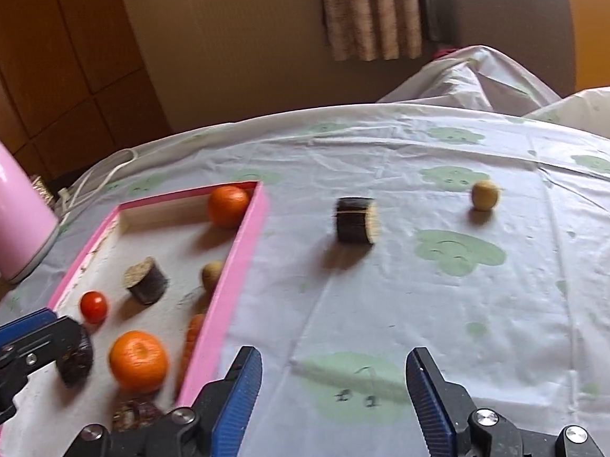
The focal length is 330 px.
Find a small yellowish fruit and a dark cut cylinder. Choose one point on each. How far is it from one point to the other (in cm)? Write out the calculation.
Small yellowish fruit: pixel (485, 194), depth ≈ 23.8 cm
Dark cut cylinder: pixel (356, 219), depth ≈ 22.5 cm
Gap across the image ≈ 11.1 cm
Depth gap = 23.8 − 22.5 = 1.3 cm
Total distance = √(gap across the image² + depth gap²) = √(11.1² + 1.3²) = 11.2 cm
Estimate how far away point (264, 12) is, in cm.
97.7
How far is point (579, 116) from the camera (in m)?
0.401
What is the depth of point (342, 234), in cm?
23.2
